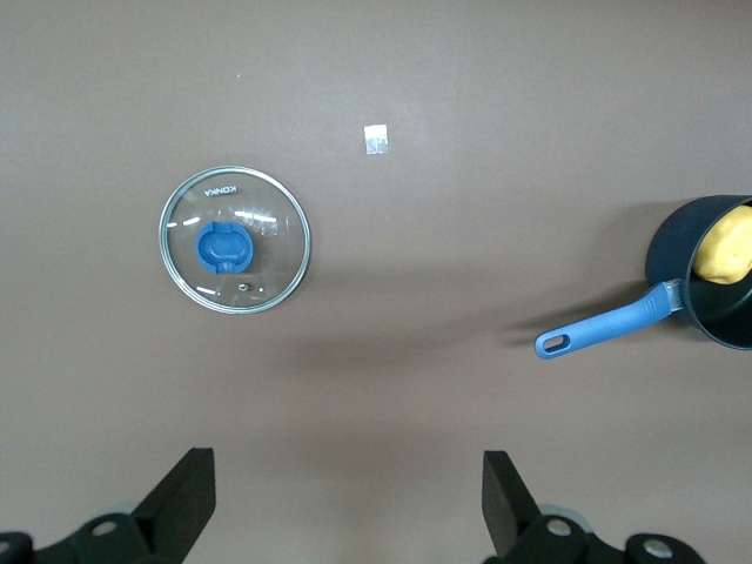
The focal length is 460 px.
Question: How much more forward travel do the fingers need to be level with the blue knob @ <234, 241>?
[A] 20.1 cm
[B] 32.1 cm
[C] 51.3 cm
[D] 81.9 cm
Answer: [B] 32.1 cm

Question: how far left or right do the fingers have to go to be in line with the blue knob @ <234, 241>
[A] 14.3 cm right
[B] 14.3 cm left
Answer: [B] 14.3 cm left

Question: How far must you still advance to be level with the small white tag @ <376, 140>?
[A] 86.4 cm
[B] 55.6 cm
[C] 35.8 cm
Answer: [C] 35.8 cm

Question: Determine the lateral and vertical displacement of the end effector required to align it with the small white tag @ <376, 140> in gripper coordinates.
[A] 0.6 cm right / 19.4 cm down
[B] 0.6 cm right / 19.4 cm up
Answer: [B] 0.6 cm right / 19.4 cm up

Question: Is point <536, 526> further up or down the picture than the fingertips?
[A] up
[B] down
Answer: [B] down

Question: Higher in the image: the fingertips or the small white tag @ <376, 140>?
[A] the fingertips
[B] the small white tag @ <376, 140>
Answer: [B] the small white tag @ <376, 140>

